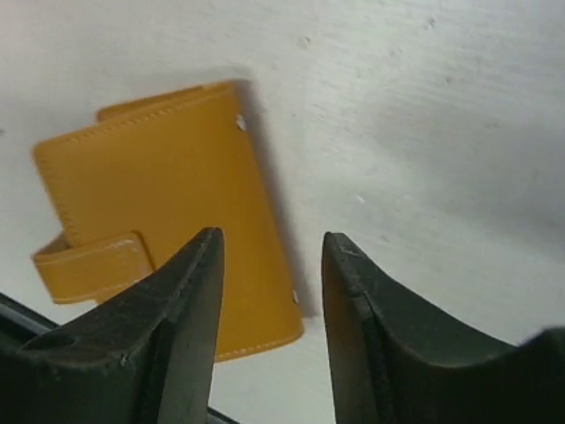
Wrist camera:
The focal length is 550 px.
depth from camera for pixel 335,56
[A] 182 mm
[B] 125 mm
A
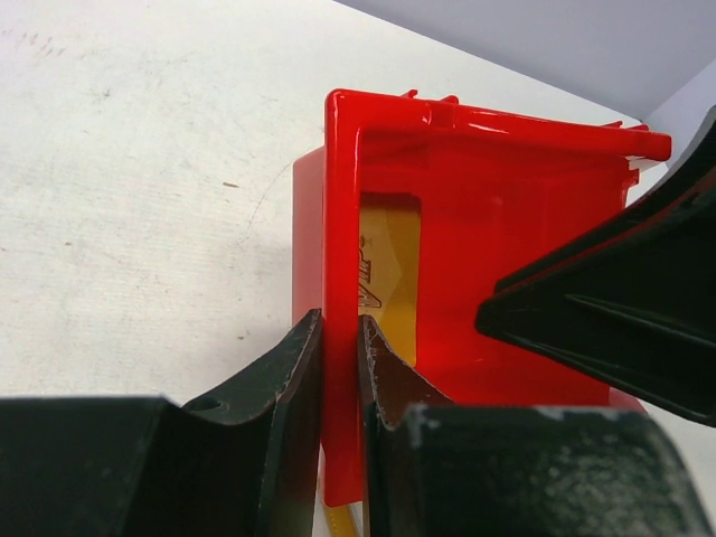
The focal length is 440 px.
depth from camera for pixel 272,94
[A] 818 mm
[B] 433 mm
B
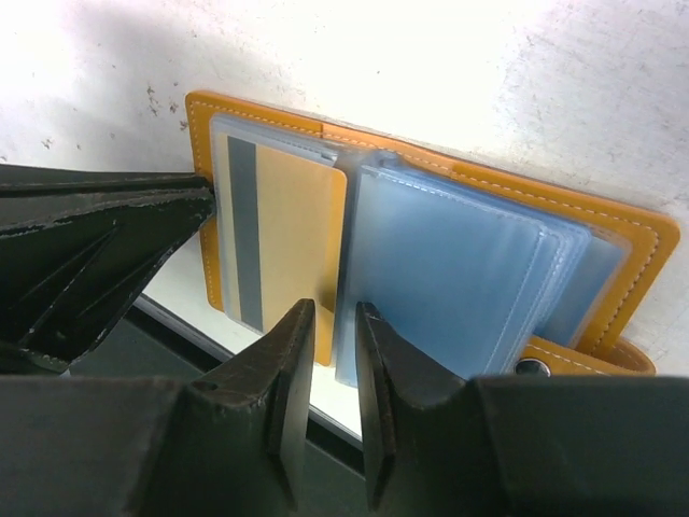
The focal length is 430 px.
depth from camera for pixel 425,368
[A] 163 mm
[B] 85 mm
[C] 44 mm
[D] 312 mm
B
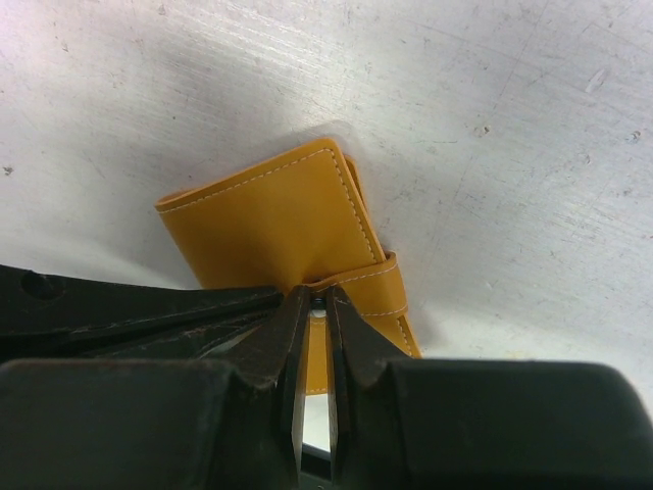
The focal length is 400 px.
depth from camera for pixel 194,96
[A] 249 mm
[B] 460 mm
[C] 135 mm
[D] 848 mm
C
